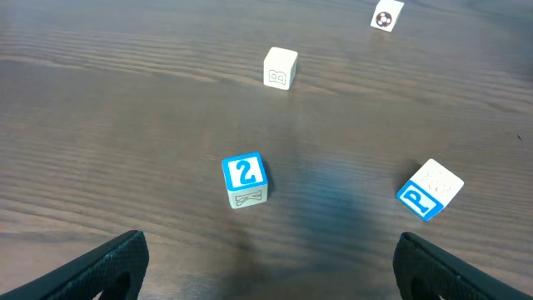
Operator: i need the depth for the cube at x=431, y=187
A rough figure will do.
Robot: 20 cm
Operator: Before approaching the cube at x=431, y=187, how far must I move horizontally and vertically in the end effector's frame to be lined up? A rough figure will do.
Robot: 12 cm right / 4 cm down
